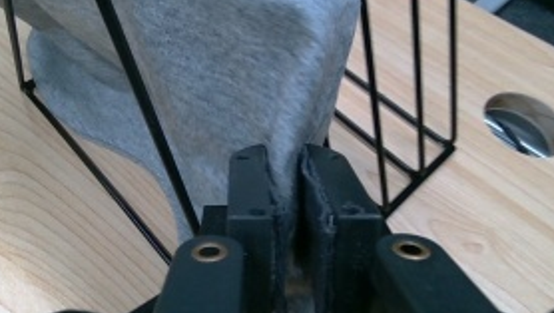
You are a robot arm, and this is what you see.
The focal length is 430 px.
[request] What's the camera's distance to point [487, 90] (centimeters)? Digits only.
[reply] 28.6
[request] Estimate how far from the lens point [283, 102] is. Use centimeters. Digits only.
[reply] 11.2
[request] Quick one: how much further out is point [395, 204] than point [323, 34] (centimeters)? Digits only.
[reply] 12.0
